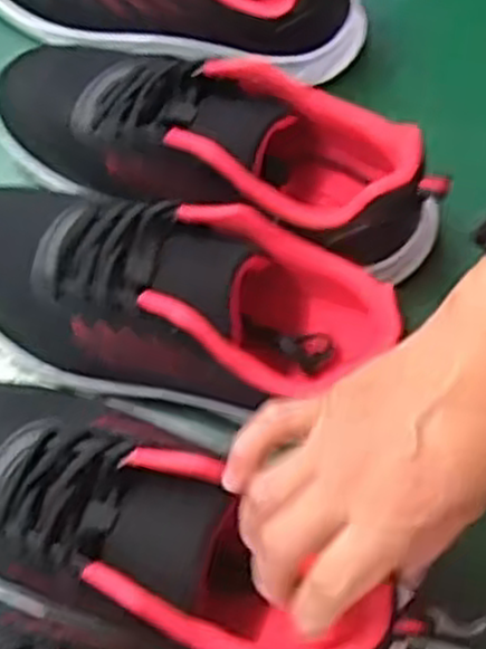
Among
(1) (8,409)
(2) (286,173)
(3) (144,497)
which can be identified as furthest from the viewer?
(2) (286,173)

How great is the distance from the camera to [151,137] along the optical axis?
451mm

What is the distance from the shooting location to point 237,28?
20.69 inches

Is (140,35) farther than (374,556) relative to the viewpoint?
Yes

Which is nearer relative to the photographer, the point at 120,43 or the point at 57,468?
the point at 57,468

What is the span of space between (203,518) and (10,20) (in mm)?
363

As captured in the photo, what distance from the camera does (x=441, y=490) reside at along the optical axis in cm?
32.8

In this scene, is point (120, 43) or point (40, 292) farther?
point (120, 43)

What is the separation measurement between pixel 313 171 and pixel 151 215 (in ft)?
0.380

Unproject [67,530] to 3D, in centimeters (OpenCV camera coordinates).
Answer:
(-7.6, 8.9, 40.2)

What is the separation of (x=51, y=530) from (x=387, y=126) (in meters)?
0.256

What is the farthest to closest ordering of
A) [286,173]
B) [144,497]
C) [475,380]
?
[286,173]
[144,497]
[475,380]

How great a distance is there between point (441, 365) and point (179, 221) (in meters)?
0.162

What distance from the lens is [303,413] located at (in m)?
0.355

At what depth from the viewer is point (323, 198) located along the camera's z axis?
51.7 centimetres

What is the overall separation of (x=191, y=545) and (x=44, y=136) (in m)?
0.252

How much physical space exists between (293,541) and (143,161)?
0.219 metres

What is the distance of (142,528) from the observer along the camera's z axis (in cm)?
40.4

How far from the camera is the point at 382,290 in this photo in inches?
16.55

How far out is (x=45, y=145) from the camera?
51.5 centimetres

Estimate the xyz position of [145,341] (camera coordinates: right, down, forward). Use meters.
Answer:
(-0.047, 0.008, 0.437)

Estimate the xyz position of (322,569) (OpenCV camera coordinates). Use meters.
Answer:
(0.030, 0.090, 0.334)

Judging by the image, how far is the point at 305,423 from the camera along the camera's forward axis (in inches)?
13.91
